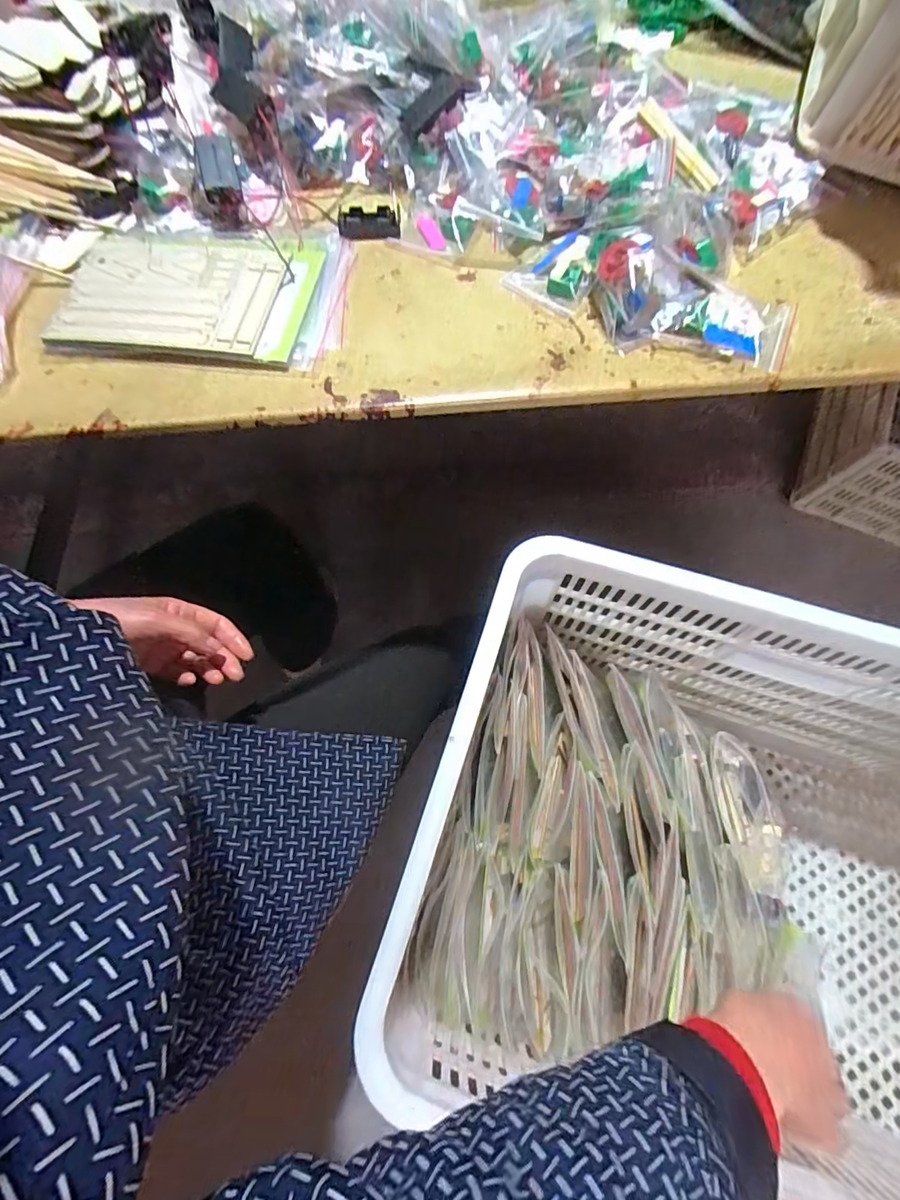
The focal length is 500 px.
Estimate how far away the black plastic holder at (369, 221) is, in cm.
47.9
